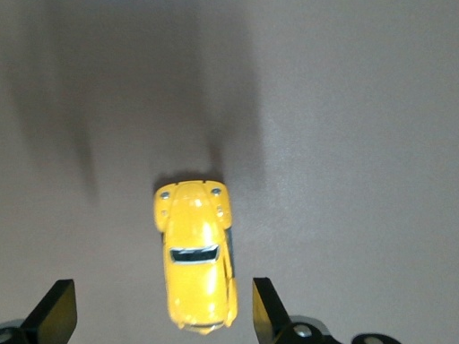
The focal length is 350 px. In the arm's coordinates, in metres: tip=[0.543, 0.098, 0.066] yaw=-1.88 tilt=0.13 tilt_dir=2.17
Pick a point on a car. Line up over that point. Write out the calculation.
Car: at (197, 253)
Spot straight below the gripper: (171, 261)
Error right in the picture ~ 0.014 m
Error up in the picture ~ 0.005 m
Picture right, in the arm's axes = (cos(yaw), sin(yaw)) = (cos(-1.88), sin(-1.88)) = (-0.304, -0.953)
Picture up, in the arm's axes = (-sin(yaw), cos(yaw)) = (0.953, -0.304)
Move = error right * picture right + error up * picture up = 0.014 * (-0.304, -0.953) + 0.005 * (0.953, -0.304) = (0.001, -0.015) m
New position = tip + move = (0.543, 0.098) + (0.001, -0.015) = (0.544, 0.083) m
Length of the move = sqrt(0.001**2 + (-0.015)**2) = 0.015 m
Lined up before moving (within 0.02 m)? 0.015 < 0.02, so yes
